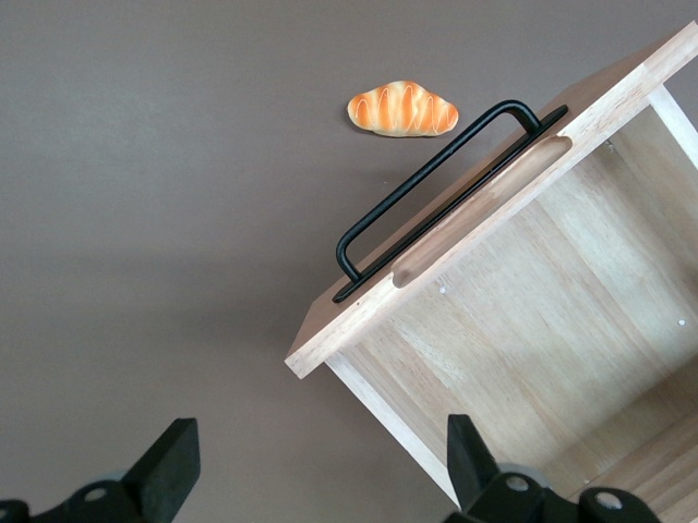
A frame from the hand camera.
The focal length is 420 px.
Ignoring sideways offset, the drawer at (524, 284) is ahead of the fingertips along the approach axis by twenty centimetres.
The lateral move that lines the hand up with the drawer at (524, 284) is sixteen centimetres right.
